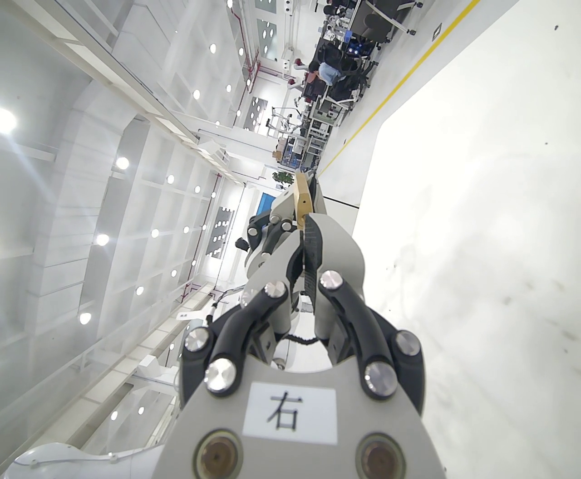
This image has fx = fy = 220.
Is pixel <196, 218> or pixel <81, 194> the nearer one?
Pixel <81, 194>
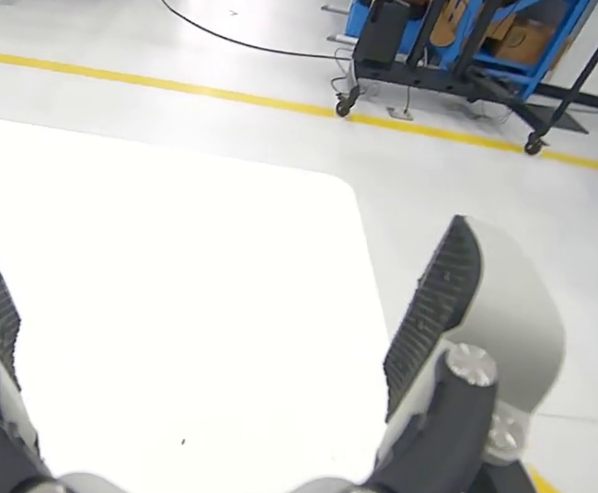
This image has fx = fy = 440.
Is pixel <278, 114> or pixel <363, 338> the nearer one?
Pixel <363, 338>
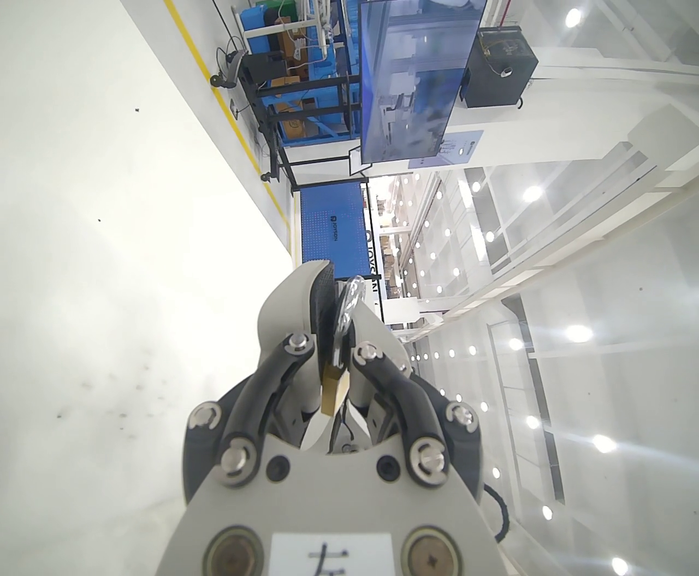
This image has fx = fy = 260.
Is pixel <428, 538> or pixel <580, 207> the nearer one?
Pixel <428, 538>
